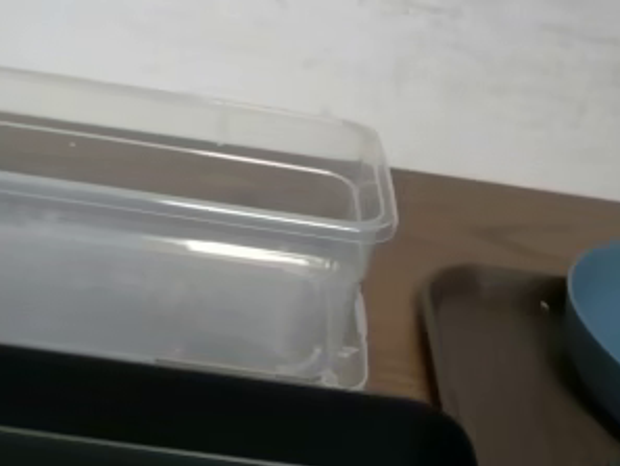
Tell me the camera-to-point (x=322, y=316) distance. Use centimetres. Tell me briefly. Estimated at 35.8cm.
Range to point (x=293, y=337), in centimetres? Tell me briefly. The camera is 37.1cm from point (x=293, y=337).
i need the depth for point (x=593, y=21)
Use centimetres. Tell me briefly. The depth is 56.9cm.
